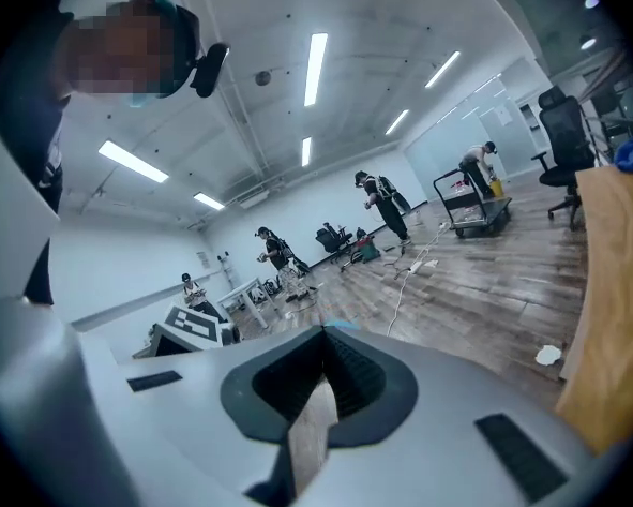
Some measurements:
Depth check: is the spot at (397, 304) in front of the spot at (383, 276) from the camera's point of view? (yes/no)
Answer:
Yes
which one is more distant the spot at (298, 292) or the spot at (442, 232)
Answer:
The spot at (298, 292)
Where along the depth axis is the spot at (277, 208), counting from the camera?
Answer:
About 511 cm
